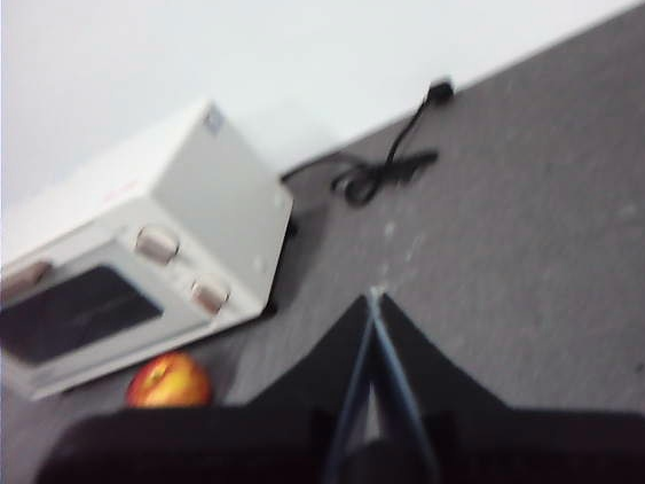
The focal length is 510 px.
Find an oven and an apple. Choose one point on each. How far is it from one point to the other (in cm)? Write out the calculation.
Oven: at (139, 249), depth ≈ 47.1 cm
Apple: at (170, 382), depth ≈ 47.6 cm
Difference in the image plane ≈ 12.5 cm
Depth difference = 47.6 − 47.1 = 0.5 cm
Straight-line distance = √(difference in the image plane² + depth difference²) = √(12.5² + 0.5²) = 12.5 cm
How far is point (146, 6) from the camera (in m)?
0.70
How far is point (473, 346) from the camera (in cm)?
41.3
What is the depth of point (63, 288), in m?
0.53
